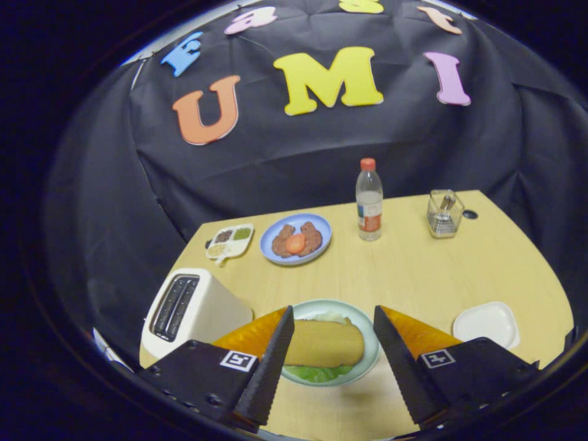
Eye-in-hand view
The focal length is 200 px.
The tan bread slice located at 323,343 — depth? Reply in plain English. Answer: The estimated depth of the tan bread slice located at 323,343 from the camera is 25.2 centimetres.
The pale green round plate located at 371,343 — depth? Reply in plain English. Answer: The estimated depth of the pale green round plate located at 371,343 from the camera is 24.4 centimetres.
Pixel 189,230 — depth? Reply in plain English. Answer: The estimated depth of pixel 189,230 from the camera is 93.0 centimetres.
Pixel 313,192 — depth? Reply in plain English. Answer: The estimated depth of pixel 313,192 from the camera is 77.3 centimetres.
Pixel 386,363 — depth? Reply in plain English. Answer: The estimated depth of pixel 386,363 from the camera is 20.1 centimetres.
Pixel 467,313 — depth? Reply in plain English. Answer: The estimated depth of pixel 467,313 from the camera is 20.6 centimetres.
